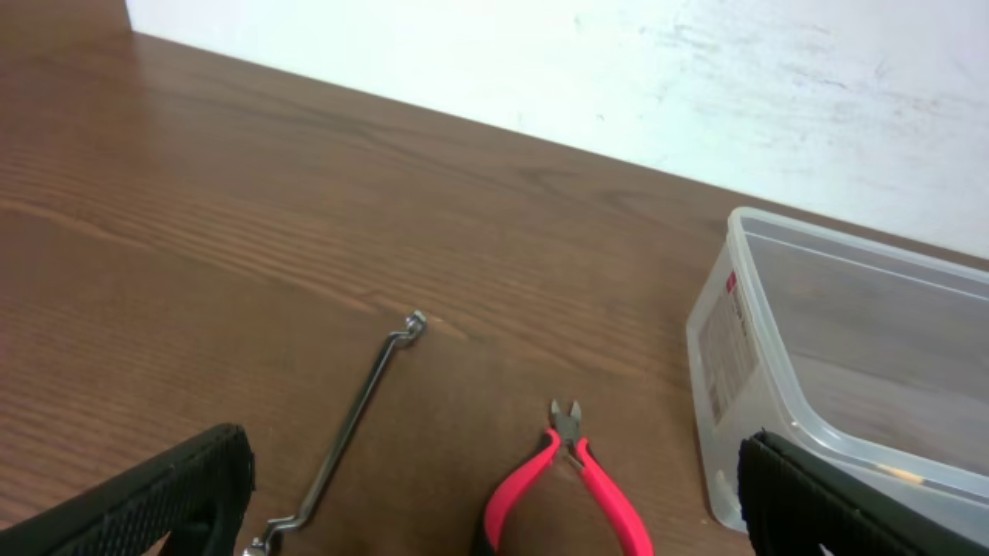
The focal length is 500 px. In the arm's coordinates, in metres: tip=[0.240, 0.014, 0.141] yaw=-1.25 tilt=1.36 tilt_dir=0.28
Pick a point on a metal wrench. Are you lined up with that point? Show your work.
Metal wrench: at (354, 417)
Where the gripper would land if lowered vertically: below the image
Gap right in the image ≈ -0.047 m
Gap up in the image ≈ 0.112 m
Image right, in the arm's axes = (cos(yaw), sin(yaw)) = (cos(-1.25), sin(-1.25)) = (0.315, -0.949)
Image up, in the arm's axes = (-sin(yaw), cos(yaw)) = (0.949, 0.315)
Move = gap right · image right + gap up · image up = -0.047 · (0.315, -0.949) + 0.112 · (0.949, 0.315) = (0.091, 0.080) m
Goal = tip + move = (0.240, 0.014) + (0.091, 0.080) = (0.331, 0.094) m
Length of the move = √(0.091² + 0.080²) = 0.121 m
Lined up (within 0.02 m)? 0.121 ≥ 0.02, so no
